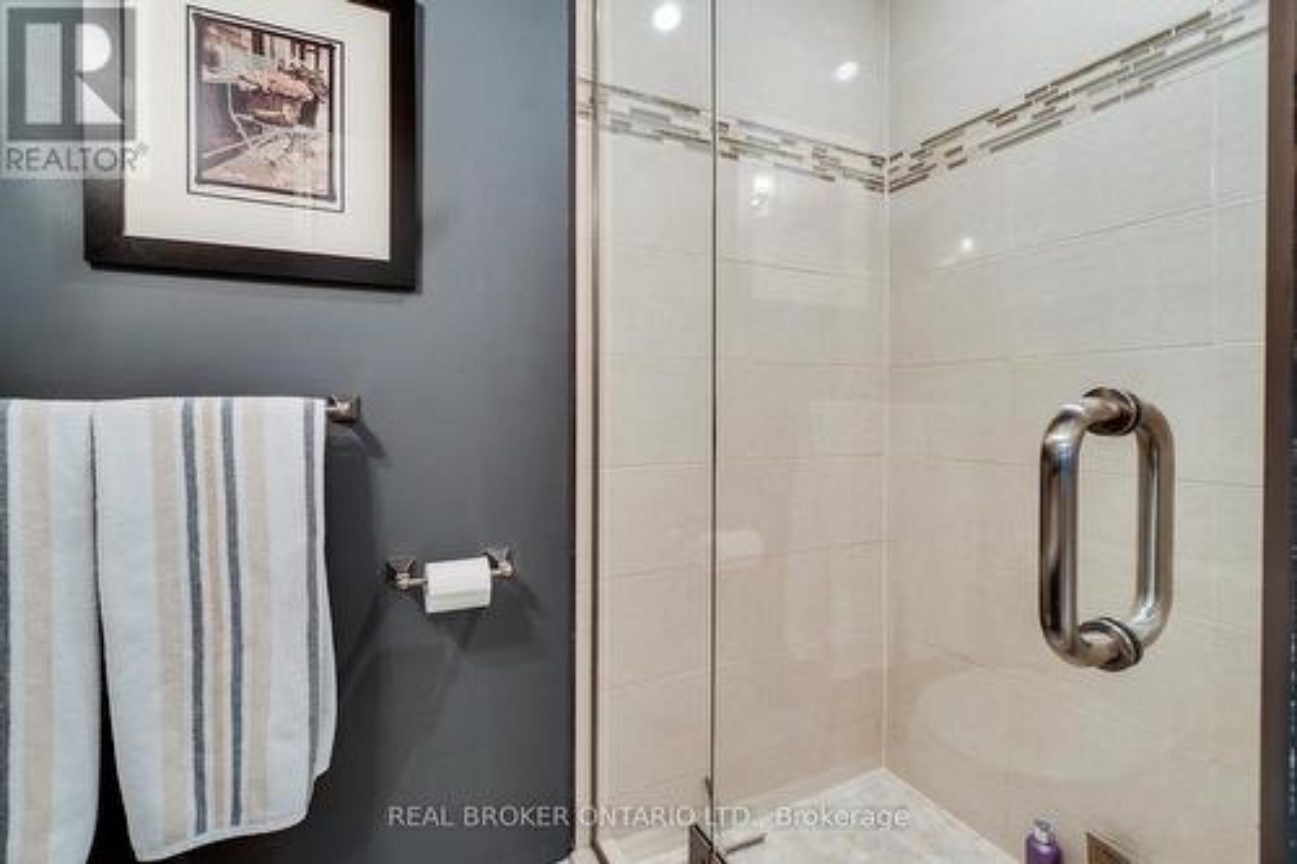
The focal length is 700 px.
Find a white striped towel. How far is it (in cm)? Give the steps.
Pixel: (214, 613)
Opposite edges: (208, 400), (219, 836)
Apparent size = sqrt((219 - 208)^2 + (836 - 400)^2) = 436 px
True size: about 57.3 cm
Depth = focal length * true size / apparent size = 700 * 57.3 / 436 = 92.0 cm
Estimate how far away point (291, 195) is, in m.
1.006
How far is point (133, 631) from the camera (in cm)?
87.9
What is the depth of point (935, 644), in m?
1.392
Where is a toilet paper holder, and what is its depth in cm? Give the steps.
Pixel: (416, 579)
Opposite edges: (387, 574), (512, 559)
Apparent size = sqrt((512 - 387)^2 + (574 - 559)^2) = 126 px
True size: about 19.1 cm
Depth = focal length * true size / apparent size = 700 * 19.1 / 126 = 106.1 cm
